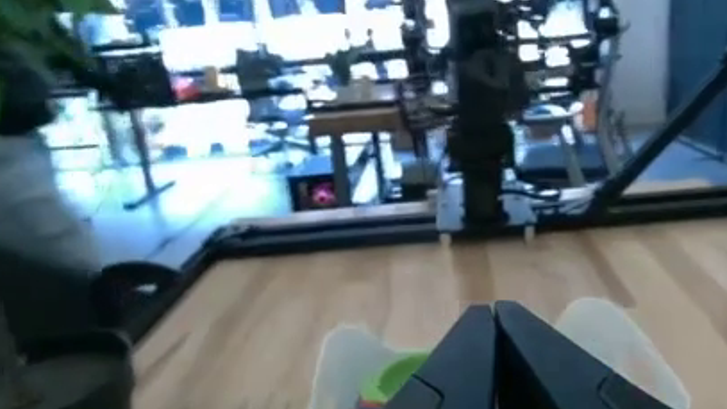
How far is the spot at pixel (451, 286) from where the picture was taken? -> 67.6 cm
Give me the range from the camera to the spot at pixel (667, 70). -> 383.2 cm
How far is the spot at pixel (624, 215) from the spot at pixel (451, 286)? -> 31.3 cm
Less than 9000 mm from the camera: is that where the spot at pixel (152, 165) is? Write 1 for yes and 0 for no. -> 1
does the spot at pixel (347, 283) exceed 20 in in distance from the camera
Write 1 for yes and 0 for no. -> 1
